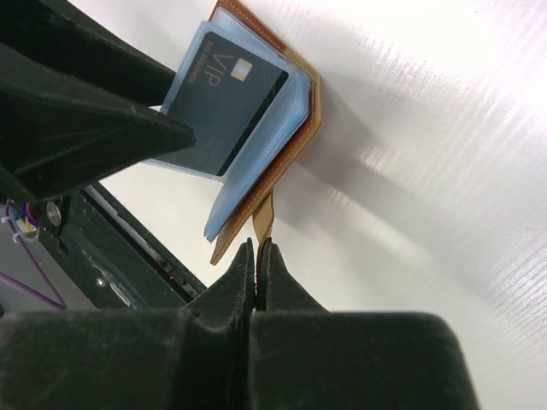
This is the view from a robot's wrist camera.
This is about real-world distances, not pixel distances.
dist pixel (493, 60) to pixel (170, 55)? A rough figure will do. about 8 inches
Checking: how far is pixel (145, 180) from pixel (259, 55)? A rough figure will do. about 7 inches
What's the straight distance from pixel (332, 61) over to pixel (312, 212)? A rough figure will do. about 4 inches
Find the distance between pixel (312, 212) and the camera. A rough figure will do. about 9 inches
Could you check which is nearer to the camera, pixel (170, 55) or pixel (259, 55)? pixel (259, 55)
